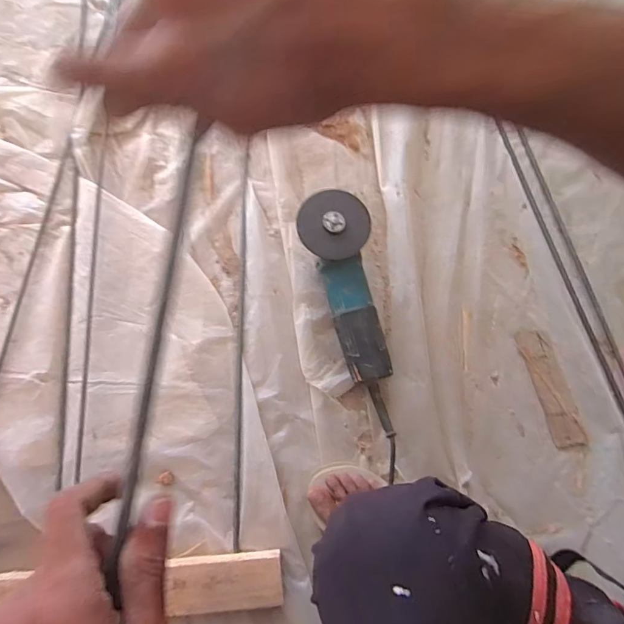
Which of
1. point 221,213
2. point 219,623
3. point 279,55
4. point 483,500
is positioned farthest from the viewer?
point 221,213

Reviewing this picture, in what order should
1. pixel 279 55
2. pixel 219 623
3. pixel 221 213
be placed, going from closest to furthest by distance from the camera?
pixel 279 55, pixel 219 623, pixel 221 213

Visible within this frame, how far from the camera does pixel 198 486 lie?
1.924 ft

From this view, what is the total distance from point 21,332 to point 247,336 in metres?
0.326

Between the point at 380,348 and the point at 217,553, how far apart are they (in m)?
0.337

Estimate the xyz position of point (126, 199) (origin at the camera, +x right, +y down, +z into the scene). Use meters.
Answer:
(-0.296, -0.180, 0.685)

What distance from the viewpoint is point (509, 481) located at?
2.026 feet

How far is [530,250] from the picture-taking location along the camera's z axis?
27.85 inches

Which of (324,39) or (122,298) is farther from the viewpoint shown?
(122,298)

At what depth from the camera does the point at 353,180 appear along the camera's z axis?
2.379ft

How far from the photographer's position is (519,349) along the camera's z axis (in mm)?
665

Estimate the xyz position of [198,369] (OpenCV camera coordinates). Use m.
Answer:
(-0.161, 0.081, 0.619)

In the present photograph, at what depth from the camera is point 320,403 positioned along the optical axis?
62.1 centimetres

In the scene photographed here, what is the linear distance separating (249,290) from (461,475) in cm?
39.0

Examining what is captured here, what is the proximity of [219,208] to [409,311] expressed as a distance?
0.339 meters

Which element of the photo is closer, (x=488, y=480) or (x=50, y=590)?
(x=50, y=590)

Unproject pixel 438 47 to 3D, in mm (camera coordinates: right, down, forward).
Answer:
(47, -98, 163)

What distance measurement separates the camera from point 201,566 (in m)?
0.526

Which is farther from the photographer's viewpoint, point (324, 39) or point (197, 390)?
point (197, 390)

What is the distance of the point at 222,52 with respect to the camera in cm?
14.2

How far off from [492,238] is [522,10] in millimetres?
591

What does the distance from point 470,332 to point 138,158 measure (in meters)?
0.600

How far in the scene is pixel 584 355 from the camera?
657 millimetres
